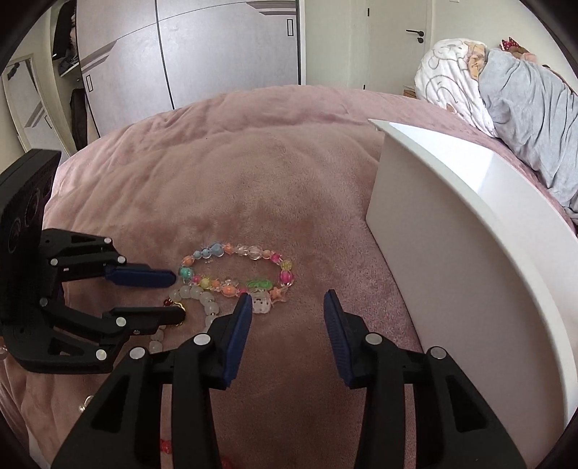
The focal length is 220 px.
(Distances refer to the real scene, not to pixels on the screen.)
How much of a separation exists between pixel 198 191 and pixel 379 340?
8.33 inches

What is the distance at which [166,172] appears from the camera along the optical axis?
0.241 m

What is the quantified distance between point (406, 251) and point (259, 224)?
0.118 meters

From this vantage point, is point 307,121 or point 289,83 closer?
point 307,121

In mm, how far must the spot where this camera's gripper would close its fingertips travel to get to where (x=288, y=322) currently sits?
18

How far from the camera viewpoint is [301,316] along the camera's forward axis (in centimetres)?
13.8

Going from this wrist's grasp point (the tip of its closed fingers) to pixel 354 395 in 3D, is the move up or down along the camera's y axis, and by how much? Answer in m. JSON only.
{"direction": "down", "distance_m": 0.053}

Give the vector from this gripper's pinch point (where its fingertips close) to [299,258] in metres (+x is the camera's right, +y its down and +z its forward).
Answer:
(0.007, -0.023, 0.037)

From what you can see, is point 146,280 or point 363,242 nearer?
point 146,280

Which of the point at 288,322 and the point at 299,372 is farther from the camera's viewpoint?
the point at 288,322

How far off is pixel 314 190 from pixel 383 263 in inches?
3.77

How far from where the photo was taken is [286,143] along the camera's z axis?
0.274 m

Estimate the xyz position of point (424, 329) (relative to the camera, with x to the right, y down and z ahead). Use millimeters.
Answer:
(88, 58, 116)

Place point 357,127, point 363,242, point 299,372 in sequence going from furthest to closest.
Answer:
point 357,127
point 363,242
point 299,372

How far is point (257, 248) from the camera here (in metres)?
0.172

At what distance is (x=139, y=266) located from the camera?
14.9cm

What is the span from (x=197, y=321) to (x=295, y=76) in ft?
5.515

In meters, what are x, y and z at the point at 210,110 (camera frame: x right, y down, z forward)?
(-0.142, -0.235, 0.334)

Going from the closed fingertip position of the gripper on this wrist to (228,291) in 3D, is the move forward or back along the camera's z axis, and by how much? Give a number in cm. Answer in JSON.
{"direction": "forward", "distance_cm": 2.2}

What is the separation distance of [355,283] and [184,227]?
15.3 cm

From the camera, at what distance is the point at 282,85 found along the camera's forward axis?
51.21 inches

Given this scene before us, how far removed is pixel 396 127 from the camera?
143 millimetres

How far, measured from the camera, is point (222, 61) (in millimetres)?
1056

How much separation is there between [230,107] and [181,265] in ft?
1.021

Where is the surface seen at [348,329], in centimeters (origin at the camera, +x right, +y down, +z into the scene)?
(2.5, 3.7, 8.5)

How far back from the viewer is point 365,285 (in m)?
0.153

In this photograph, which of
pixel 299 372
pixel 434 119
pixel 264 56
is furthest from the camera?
pixel 264 56
